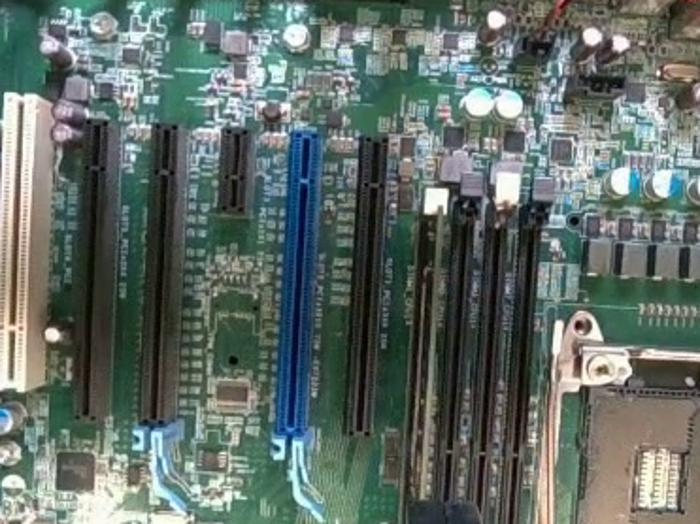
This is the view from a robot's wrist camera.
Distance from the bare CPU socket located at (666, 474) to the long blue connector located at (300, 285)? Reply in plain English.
The straight-line distance between the long blue connector located at (300, 285) and the bare CPU socket located at (666, 474) is 128 mm.

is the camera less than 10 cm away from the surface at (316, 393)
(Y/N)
N

